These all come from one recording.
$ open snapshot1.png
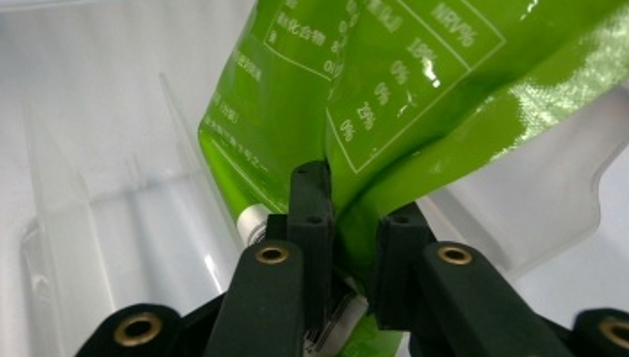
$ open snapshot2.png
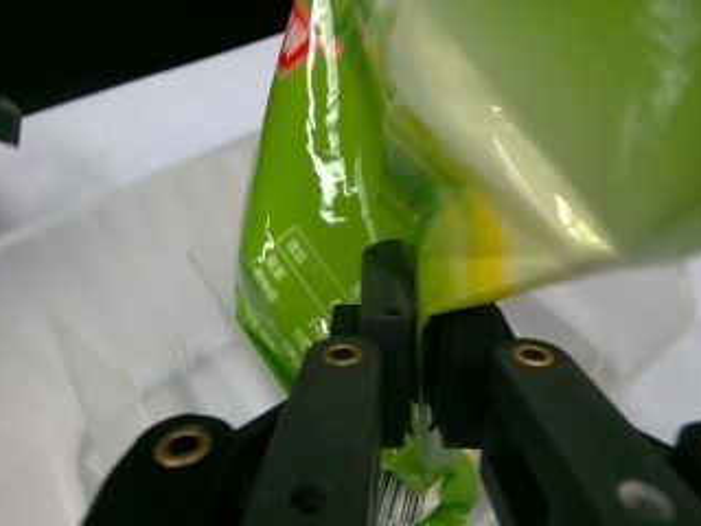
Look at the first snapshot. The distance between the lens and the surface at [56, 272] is 16.4 cm.
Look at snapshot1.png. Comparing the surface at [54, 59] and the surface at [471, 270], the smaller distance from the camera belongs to the surface at [471, 270].
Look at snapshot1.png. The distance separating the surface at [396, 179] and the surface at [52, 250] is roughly 16.4 cm.
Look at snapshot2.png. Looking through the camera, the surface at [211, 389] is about 21.5 cm away.
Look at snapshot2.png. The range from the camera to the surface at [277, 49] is 43.2 cm.
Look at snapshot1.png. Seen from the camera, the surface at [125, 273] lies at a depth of 17.1 cm.
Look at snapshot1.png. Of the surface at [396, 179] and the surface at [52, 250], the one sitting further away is the surface at [52, 250].
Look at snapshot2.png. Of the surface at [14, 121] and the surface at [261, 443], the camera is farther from the surface at [14, 121].
